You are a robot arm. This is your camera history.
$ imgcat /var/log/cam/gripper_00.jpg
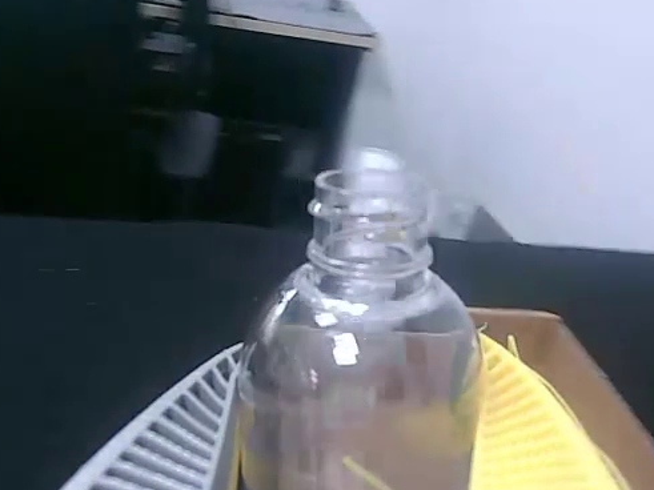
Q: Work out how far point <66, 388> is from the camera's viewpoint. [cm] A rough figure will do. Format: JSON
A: {"value_cm": 31}
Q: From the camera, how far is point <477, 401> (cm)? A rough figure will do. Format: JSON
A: {"value_cm": 10}
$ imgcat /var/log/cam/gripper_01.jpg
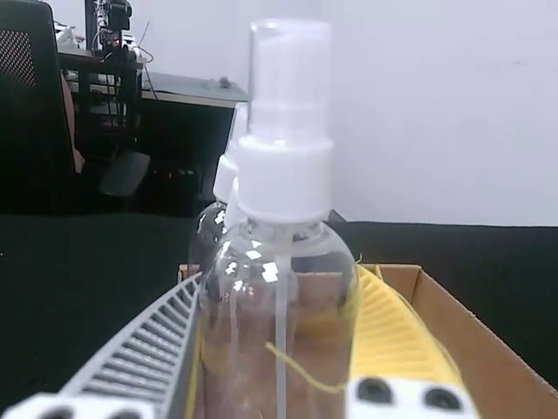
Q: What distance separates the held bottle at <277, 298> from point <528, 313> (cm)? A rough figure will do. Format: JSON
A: {"value_cm": 37}
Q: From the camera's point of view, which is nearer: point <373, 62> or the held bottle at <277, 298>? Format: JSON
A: {"value": "held bottle at <277, 298>"}
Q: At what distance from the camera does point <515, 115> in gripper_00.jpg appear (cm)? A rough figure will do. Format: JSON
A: {"value_cm": 141}
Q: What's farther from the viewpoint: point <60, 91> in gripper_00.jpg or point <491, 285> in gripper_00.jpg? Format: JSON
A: {"value": "point <60, 91> in gripper_00.jpg"}
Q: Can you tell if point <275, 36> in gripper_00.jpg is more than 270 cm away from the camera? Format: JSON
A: {"value": false}
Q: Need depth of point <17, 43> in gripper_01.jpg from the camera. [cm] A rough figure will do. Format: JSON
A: {"value_cm": 46}
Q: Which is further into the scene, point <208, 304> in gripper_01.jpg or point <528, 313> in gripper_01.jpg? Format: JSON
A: {"value": "point <528, 313> in gripper_01.jpg"}
